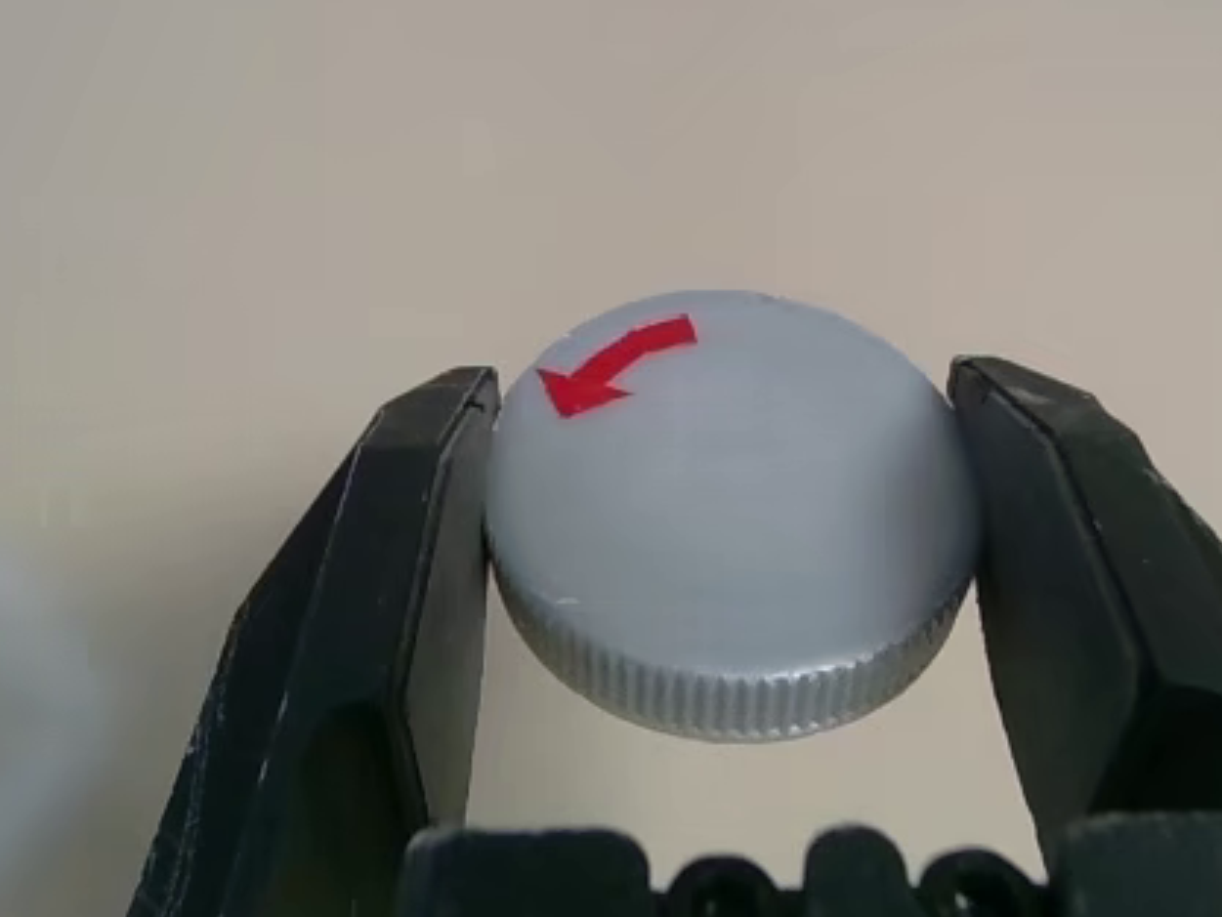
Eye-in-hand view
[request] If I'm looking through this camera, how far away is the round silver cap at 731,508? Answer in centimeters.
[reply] 10.9
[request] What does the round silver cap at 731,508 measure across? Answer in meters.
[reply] 0.047
